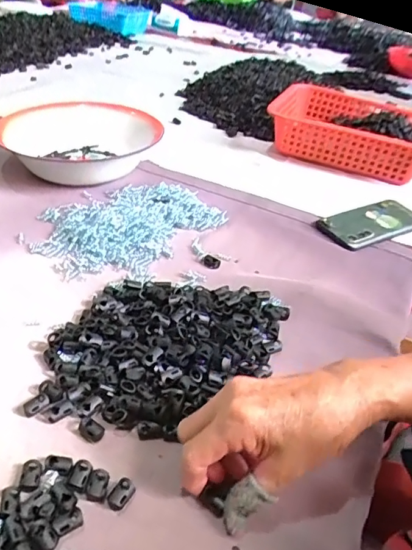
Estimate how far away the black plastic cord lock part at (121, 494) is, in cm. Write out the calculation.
Edges: (131, 480), (110, 508)
Real size ≈ 2.5 cm
Size in the image = sqrt((131 - 110)^2 + (508 - 480)^2) = 35 px
Focal length ≈ 450 px
Distance from the camera = focal length * real size / size in the image = 450 * 2.5 / 35 = 32.1 cm
